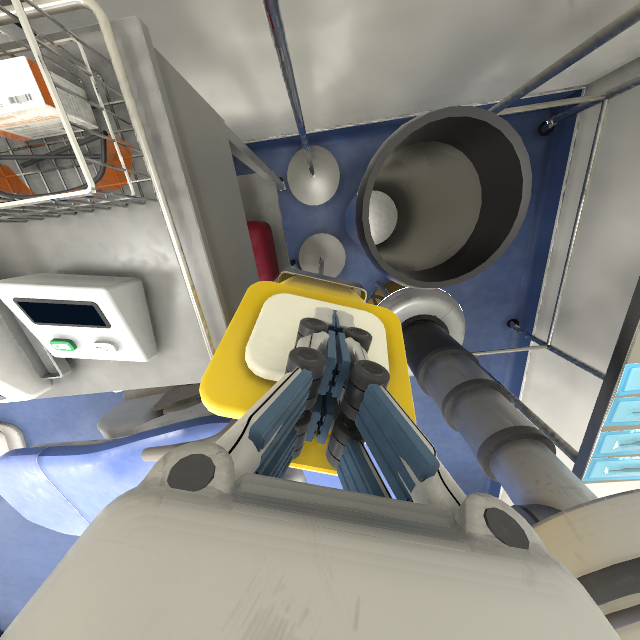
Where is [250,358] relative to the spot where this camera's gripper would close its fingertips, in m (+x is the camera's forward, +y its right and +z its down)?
(0.021, -0.052, 0.006)

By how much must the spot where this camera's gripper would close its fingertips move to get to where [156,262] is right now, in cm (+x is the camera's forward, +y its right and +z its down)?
(14.2, -19.9, -8.9)

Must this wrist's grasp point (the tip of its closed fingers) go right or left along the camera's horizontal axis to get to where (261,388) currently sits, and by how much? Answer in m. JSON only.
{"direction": "left", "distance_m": 0.044}

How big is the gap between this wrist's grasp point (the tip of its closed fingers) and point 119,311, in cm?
24.9

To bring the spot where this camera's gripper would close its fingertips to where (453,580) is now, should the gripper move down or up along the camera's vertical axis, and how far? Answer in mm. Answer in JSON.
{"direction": "down", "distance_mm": 19}

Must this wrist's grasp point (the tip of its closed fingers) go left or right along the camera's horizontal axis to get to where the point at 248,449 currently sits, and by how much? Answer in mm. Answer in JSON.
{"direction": "left", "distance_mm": 21}

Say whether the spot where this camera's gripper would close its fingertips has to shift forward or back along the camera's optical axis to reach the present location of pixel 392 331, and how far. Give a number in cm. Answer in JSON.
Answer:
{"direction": "forward", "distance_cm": 8.3}

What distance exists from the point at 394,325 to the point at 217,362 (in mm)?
161

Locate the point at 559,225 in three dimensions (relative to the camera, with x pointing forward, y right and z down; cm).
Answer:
(97.9, 96.8, -38.2)

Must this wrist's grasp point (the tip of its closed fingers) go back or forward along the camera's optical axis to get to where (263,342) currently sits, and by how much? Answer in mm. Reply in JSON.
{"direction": "forward", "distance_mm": 32}

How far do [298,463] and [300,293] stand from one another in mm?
148

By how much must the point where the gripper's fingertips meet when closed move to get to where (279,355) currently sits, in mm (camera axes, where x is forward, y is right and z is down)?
(27, -33, 5)

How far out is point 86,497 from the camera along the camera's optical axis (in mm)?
949

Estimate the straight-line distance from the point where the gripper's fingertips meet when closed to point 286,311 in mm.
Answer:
71

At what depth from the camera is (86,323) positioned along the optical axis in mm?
267

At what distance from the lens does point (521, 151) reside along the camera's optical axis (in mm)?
388

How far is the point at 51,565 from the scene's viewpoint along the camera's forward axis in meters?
2.18

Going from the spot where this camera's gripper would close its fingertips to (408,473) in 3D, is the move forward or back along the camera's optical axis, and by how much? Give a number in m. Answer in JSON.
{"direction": "back", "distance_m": 0.082}

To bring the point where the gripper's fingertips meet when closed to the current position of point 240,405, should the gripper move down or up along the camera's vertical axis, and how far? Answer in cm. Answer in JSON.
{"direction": "down", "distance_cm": 3.5}

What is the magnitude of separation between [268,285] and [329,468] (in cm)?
16.5
